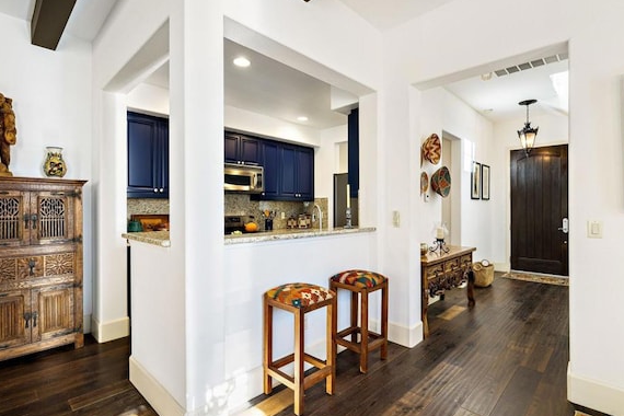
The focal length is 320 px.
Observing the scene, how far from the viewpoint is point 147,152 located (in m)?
3.84

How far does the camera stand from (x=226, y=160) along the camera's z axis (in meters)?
4.70

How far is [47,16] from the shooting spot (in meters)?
2.36

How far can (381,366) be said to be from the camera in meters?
2.48

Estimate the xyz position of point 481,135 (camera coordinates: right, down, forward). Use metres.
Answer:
(2.99, -1.29, 5.79)

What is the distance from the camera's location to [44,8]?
7.37 feet

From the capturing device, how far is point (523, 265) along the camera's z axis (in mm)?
6016

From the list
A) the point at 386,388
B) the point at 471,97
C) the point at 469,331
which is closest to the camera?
the point at 386,388

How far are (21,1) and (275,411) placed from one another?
11.8 feet

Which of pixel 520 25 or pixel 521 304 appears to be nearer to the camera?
pixel 520 25

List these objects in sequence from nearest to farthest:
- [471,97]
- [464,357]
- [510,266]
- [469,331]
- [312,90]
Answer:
[464,357] → [469,331] → [312,90] → [471,97] → [510,266]

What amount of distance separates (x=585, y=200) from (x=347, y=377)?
6.31 ft

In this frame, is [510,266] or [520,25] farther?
[510,266]

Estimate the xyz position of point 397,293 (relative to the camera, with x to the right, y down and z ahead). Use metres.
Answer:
(0.77, 0.77, 2.93)

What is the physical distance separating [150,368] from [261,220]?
370 centimetres

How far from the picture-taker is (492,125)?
6244 millimetres

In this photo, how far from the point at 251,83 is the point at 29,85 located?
2.10m

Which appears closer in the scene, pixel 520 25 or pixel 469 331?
pixel 520 25

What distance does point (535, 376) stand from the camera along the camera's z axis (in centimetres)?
236

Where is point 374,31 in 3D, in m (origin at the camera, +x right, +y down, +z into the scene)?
(0.56, -1.59, 2.93)

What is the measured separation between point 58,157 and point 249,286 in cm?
221

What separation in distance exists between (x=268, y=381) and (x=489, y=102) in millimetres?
5132

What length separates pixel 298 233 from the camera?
234 centimetres
